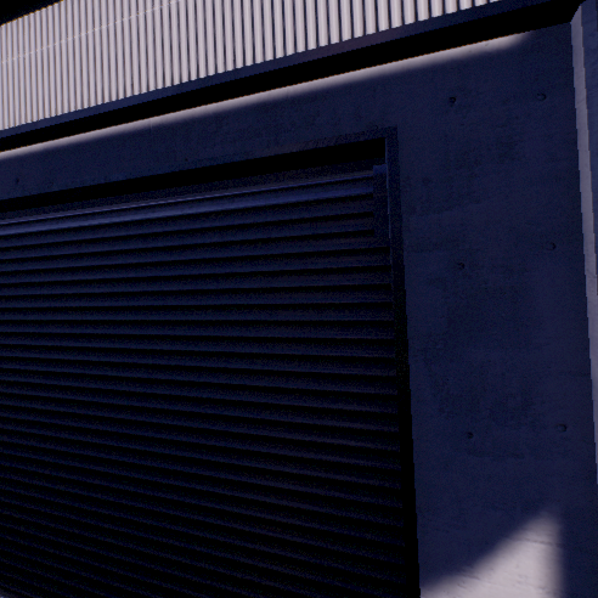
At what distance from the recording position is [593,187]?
207 cm

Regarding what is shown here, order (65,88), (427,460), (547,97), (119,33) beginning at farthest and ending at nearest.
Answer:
(65,88) > (119,33) > (427,460) > (547,97)

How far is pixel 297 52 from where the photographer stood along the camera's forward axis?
95.6 inches

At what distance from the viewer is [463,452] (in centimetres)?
256

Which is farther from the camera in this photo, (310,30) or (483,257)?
(310,30)

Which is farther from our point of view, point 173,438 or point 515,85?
point 173,438

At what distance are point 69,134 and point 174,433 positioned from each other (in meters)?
2.91

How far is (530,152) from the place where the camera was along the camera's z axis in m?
2.29

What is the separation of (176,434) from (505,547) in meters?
2.61

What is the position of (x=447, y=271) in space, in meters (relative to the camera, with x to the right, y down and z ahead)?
(0.94, -0.18, 2.49)

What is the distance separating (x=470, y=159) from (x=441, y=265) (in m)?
0.68

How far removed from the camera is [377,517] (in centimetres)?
307

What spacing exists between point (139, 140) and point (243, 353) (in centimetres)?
204

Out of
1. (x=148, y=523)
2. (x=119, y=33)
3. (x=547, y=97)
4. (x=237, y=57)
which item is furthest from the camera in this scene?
(x=148, y=523)

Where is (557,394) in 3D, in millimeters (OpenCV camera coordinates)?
(1486, 538, 2362)

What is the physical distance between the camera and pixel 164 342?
11.8 ft

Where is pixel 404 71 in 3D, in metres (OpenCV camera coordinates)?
(0.69, -1.51, 2.47)

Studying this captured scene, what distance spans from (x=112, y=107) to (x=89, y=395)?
2769 mm

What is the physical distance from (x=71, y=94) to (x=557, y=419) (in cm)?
458

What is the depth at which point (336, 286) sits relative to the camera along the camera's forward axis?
9.95 feet

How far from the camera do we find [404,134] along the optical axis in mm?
2506

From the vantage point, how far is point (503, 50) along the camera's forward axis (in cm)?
228

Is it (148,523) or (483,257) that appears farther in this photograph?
(148,523)
